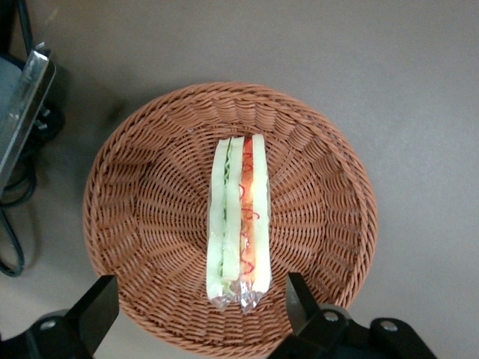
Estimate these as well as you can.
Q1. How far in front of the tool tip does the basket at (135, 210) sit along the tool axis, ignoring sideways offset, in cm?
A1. 17.4 cm.

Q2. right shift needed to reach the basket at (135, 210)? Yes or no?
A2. no

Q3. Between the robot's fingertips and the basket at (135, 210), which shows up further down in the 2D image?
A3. The robot's fingertips.

